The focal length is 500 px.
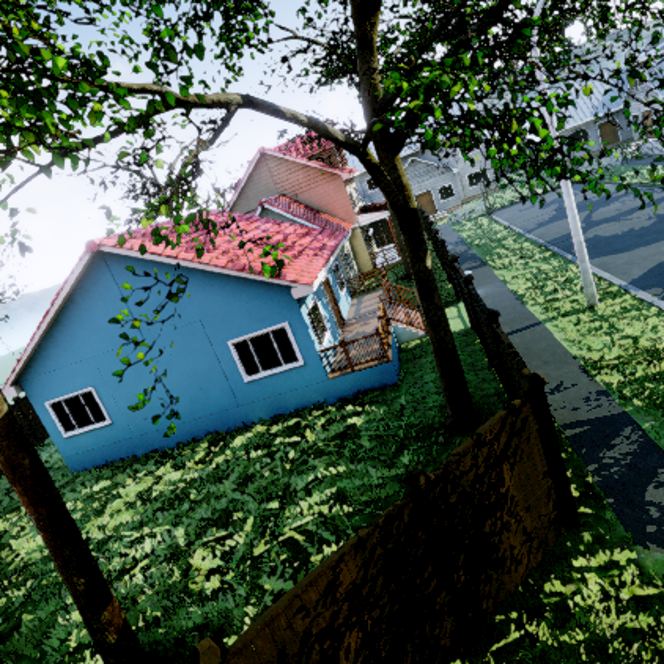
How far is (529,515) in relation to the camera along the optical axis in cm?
723

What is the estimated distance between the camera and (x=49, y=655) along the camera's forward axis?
9.06m

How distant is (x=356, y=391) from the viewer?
1519 centimetres

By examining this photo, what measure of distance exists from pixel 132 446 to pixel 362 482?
9.61m

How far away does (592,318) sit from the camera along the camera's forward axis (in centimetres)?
1488

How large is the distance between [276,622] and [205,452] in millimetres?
10789

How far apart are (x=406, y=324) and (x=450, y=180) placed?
105 ft

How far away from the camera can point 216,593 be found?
906cm

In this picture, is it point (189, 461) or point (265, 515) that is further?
point (189, 461)

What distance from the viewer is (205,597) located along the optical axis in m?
9.12

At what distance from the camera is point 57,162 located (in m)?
4.40

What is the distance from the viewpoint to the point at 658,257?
708 inches

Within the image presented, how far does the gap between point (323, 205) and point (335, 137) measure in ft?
73.9

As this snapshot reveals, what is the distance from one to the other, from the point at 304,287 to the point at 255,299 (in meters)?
1.60

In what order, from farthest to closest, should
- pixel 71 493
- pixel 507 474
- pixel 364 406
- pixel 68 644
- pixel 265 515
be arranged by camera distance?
pixel 71 493, pixel 364 406, pixel 265 515, pixel 68 644, pixel 507 474

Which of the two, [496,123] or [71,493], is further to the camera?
[71,493]

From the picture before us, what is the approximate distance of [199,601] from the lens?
30.4 ft

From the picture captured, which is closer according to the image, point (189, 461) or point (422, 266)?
point (422, 266)

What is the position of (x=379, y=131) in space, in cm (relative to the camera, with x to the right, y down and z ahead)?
(89, -384, 983)

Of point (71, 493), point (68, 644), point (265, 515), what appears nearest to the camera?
point (68, 644)

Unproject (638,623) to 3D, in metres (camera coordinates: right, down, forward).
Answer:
(3.62, 3.48, 6.07)

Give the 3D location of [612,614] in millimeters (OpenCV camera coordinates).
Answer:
(3473, 3522, 6333)

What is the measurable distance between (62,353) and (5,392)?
2547 millimetres
